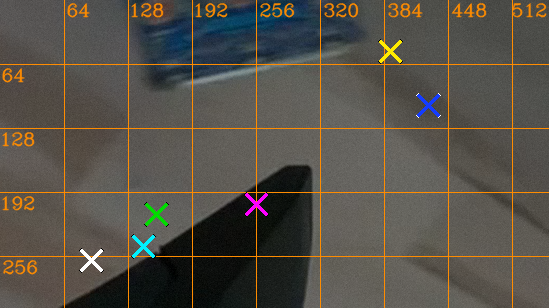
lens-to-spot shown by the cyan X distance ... 27 centimetres.
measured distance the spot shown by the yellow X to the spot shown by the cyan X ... 12 centimetres.
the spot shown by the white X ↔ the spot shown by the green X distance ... 3 centimetres.
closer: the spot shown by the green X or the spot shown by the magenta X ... The spot shown by the magenta X.
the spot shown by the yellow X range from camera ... 25 centimetres.
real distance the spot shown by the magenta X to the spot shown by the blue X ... 18 centimetres.
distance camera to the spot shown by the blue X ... 26 centimetres.
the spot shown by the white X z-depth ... 27 centimetres.
